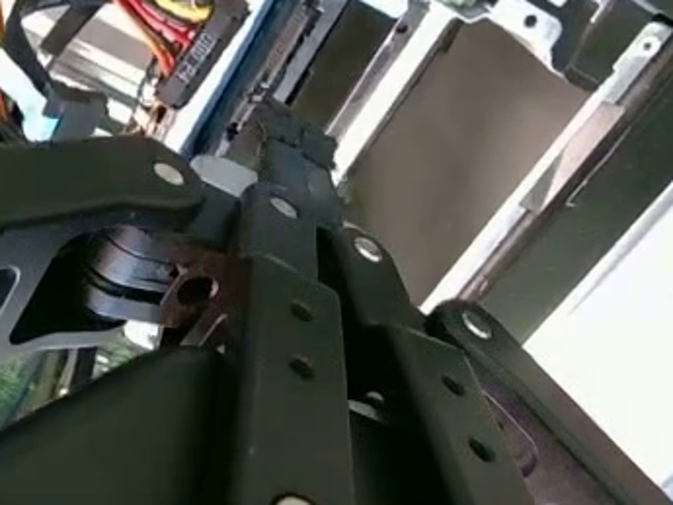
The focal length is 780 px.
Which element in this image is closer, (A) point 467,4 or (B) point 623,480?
(B) point 623,480

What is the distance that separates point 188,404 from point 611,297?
0.387 m

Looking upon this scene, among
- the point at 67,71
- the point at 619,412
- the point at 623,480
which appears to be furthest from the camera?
the point at 619,412

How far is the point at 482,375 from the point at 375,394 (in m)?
0.021

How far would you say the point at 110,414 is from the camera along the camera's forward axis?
0.238 feet

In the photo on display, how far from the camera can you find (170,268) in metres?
0.112

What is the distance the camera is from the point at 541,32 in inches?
7.21

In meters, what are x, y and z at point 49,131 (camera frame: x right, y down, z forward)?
(-0.060, -0.025, 0.154)

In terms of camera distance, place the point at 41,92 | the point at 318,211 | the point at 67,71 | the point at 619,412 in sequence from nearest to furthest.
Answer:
1. the point at 318,211
2. the point at 41,92
3. the point at 67,71
4. the point at 619,412

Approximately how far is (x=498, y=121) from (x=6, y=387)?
11.49 inches

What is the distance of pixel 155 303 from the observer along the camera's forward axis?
0.371ft

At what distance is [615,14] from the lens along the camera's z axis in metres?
0.173

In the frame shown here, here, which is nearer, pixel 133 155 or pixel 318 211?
pixel 133 155

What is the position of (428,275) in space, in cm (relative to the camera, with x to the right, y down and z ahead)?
(2.9, 0.7, 26.5)

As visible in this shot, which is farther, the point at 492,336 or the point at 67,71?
the point at 67,71

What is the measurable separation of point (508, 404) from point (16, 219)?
0.070 metres

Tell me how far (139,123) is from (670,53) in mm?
171

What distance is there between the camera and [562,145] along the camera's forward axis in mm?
190

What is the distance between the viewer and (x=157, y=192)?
0.355 feet

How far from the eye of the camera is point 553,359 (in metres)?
0.451

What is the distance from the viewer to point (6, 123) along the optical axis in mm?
270

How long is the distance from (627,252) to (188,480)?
383 mm

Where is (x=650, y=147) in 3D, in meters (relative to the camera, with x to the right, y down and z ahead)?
(0.070, -0.024, 0.185)
